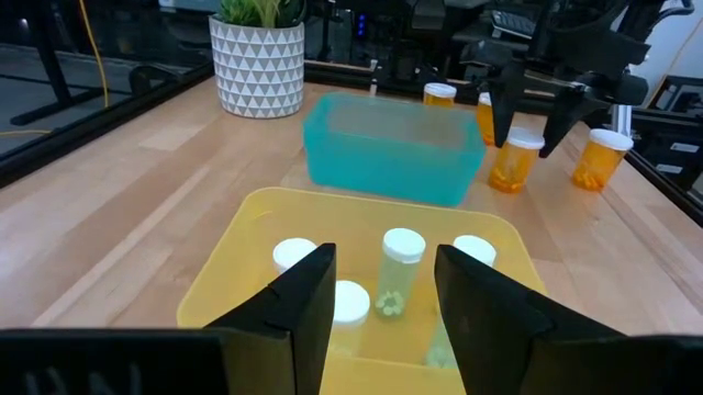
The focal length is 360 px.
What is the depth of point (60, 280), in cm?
25.4
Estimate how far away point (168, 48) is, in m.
3.117
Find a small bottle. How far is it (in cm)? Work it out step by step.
Location: (403, 241)
Edges: (380, 270), (414, 275)
Size in the image = sqrt((414 - 380)^2 + (275 - 270)^2) = 34 px
Physical size ≈ 2.2 cm
Depth = focal length * physical size / size in the image = 360 * 2.2 / 34 = 23.3 cm
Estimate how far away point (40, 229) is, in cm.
29.4
